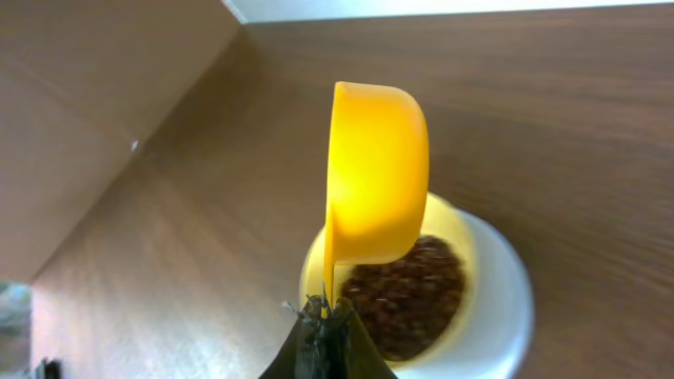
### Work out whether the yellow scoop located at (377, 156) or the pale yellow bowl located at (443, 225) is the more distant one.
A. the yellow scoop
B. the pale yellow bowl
B

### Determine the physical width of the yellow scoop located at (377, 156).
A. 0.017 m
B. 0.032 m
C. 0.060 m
B

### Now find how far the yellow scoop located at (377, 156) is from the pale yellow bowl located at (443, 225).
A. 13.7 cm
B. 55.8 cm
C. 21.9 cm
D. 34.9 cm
A

